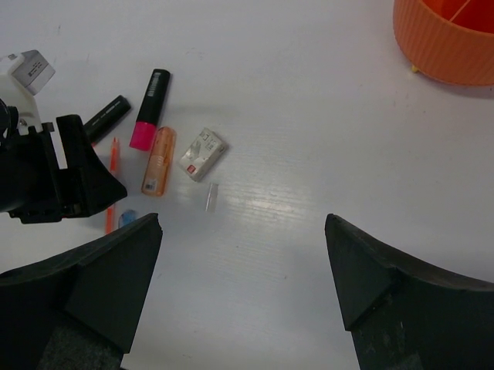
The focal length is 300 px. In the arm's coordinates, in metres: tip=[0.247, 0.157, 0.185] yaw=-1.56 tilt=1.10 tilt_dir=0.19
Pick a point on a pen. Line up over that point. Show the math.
Pen: at (116, 144)
Going straight down, the gripper lands at: (302, 232)
Error right in the picture ~ -0.237 m
Error up in the picture ~ 0.114 m
Picture right, in the arm's axes = (cos(yaw), sin(yaw)) = (cos(-1.56), sin(-1.56)) = (0.011, -1.000)
Picture up, in the arm's axes = (-sin(yaw), cos(yaw)) = (1.000, 0.011)
Move = error right * picture right + error up * picture up = -0.237 * (0.011, -1.000) + 0.114 * (1.000, 0.011) = (0.111, 0.238) m
Goal = tip + move = (0.247, 0.157) + (0.111, 0.238) = (0.358, 0.395) m
Distance to move = sqrt(0.111**2 + 0.238**2) = 0.263 m
Lined up before the move (within 0.02 m)? 0.263 >= 0.02, so no
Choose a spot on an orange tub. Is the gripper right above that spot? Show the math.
Orange tub: at (444, 36)
Going straight down, the gripper lands at: (302, 232)
Error right in the picture ~ 0.123 m
Error up in the picture ~ 0.139 m
Picture right, in the arm's axes = (cos(yaw), sin(yaw)) = (cos(-1.56), sin(-1.56)) = (0.011, -1.000)
Picture up, in the arm's axes = (-sin(yaw), cos(yaw)) = (1.000, 0.011)
Move = error right * picture right + error up * picture up = 0.123 * (0.011, -1.000) + 0.139 * (1.000, 0.011) = (0.140, -0.121) m
Goal = tip + move = (0.247, 0.157) + (0.140, -0.121) = (0.387, 0.036) m
Distance to move = sqrt(0.140**2 + (-0.121)**2) = 0.185 m
Lined up (within 0.02 m)? 0.185 >= 0.02, so no
